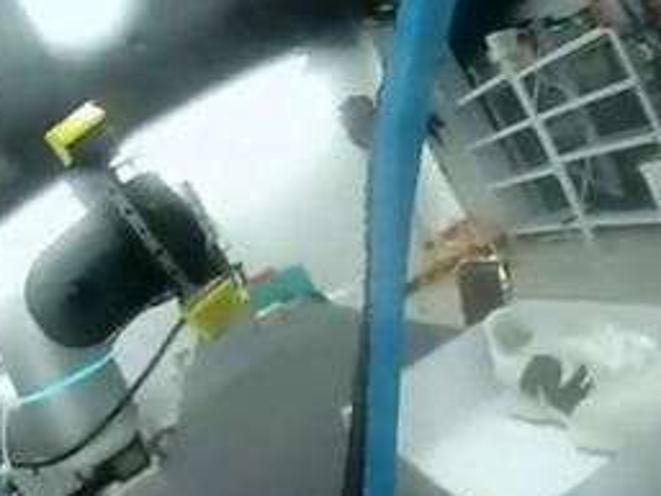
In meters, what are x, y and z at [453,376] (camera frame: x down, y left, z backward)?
(0.160, -0.155, -0.657)

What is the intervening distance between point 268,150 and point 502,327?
4.307 m

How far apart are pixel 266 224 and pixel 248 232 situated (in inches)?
6.61

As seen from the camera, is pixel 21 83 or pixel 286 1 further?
pixel 286 1

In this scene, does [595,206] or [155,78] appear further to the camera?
[155,78]

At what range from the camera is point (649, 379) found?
412mm

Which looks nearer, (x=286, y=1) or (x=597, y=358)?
(x=597, y=358)

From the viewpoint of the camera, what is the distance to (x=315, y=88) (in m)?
4.885

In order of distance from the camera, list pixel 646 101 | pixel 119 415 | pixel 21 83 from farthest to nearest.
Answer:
1. pixel 21 83
2. pixel 646 101
3. pixel 119 415

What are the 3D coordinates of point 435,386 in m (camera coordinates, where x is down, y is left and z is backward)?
(0.171, -0.131, -0.651)

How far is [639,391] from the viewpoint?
414 millimetres

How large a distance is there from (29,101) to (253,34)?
2.050 meters

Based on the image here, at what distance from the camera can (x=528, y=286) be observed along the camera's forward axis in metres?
3.686

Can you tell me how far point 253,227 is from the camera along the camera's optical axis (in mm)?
4664

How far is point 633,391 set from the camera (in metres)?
0.417

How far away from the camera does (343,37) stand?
195.43 inches

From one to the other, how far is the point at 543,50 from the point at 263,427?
3.865 m

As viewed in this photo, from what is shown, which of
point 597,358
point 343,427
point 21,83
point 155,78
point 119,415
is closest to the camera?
point 119,415

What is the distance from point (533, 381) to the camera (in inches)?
20.91

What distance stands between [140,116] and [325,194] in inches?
70.75

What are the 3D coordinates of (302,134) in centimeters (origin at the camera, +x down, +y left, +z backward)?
(-102.3, 26.0, -481.9)

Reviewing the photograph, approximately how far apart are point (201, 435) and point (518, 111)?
4.261 meters

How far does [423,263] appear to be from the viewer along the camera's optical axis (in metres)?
4.924
